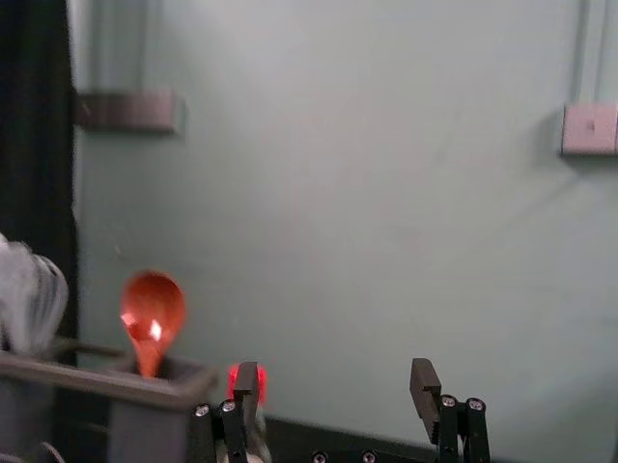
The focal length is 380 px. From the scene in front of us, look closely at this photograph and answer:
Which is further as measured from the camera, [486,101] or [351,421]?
[351,421]

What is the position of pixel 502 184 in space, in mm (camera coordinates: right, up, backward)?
(385, 95, -750)

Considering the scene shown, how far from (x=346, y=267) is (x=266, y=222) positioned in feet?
0.673

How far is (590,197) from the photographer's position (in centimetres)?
71.9

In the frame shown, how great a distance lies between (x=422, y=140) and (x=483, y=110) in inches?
5.04

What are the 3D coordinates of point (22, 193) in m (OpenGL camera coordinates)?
(-0.645, 0.088, -0.851)

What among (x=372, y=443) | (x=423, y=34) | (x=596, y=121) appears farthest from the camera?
(x=423, y=34)

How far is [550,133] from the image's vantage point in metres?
0.725

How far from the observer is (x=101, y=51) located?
2.973 feet

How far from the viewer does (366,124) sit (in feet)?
2.613

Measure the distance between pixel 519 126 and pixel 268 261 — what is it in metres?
0.583

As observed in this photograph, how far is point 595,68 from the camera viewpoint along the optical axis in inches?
27.51

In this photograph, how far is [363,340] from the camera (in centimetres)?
82.3

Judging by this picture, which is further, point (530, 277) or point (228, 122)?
point (228, 122)

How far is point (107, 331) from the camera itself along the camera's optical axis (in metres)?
0.952

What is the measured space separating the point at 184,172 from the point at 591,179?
847 mm

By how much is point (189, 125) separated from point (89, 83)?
0.905ft

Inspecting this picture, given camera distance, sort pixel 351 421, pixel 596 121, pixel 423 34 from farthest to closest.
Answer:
1. pixel 351 421
2. pixel 423 34
3. pixel 596 121

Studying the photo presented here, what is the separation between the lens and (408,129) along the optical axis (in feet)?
2.557

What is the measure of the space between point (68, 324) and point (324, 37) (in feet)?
2.982

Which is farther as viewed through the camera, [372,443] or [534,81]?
[534,81]

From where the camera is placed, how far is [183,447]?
303mm

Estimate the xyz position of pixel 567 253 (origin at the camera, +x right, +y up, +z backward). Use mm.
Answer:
(504, -41, -734)
